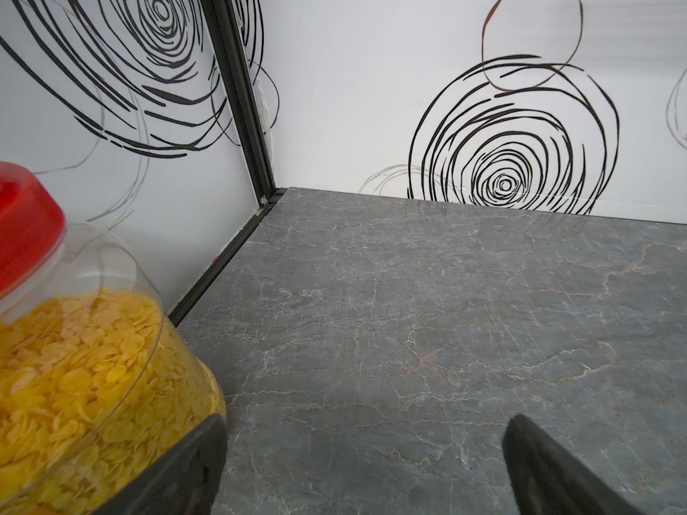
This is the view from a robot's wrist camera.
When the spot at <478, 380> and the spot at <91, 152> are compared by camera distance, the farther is the spot at <91, 152>.
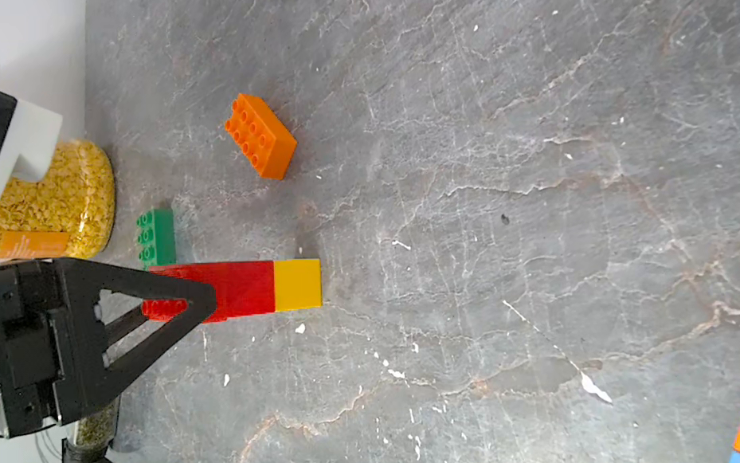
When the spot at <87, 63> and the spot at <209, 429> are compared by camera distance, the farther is the spot at <87, 63>.
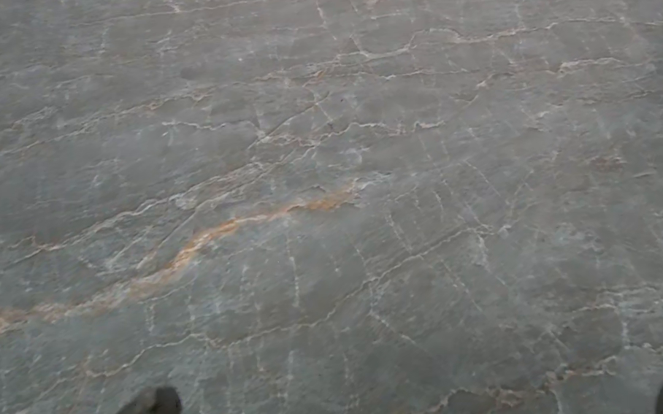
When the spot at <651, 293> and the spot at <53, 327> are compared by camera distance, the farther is the spot at <53, 327>.
